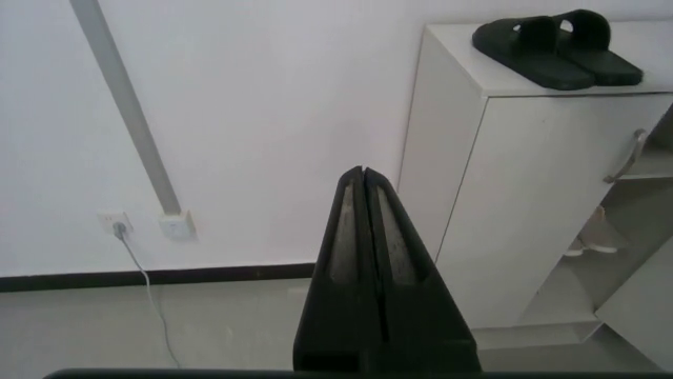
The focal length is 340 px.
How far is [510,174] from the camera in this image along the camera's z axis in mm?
381

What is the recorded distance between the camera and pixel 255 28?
1.542 ft

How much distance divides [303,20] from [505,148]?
1.024 ft

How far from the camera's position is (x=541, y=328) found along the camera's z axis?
2.513 feet

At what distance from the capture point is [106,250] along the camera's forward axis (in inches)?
28.45

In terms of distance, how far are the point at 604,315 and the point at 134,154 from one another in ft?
2.970

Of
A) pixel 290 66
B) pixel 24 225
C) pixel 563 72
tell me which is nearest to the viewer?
pixel 563 72

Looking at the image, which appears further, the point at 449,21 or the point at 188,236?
the point at 188,236

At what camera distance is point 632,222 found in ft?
1.922

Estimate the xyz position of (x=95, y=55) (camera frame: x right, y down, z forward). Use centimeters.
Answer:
(-32.3, -18.5, 46.4)

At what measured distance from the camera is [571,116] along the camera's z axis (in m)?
0.337

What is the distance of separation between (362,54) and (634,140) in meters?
0.349

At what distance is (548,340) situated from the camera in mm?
757

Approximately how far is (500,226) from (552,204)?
0.067m

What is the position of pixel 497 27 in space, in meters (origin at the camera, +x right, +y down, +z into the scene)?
(0.185, -0.184, 0.381)

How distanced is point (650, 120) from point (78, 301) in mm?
1053

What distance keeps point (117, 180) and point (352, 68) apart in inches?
17.95

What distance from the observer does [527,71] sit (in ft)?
1.065

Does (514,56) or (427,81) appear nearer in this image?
(514,56)

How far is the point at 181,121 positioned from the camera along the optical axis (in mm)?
547

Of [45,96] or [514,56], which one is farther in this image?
[45,96]

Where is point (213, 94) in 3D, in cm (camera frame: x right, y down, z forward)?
(-18.1, -14.9, 52.3)

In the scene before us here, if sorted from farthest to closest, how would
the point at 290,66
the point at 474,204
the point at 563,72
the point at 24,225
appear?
the point at 24,225
the point at 290,66
the point at 474,204
the point at 563,72
